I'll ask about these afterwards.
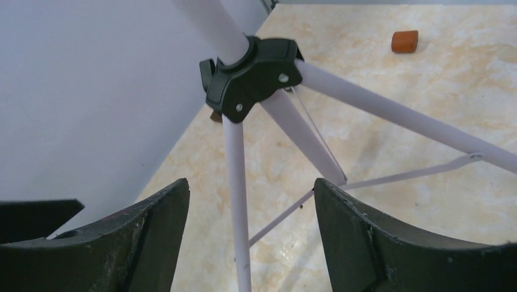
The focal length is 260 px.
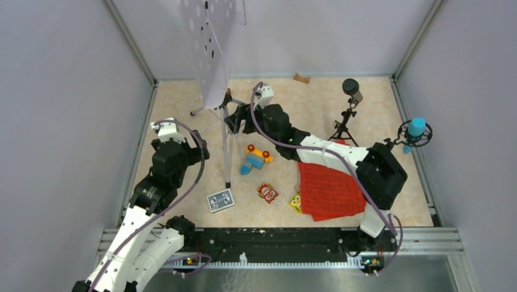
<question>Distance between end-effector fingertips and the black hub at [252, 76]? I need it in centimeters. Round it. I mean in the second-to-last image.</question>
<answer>~6 centimetres</answer>
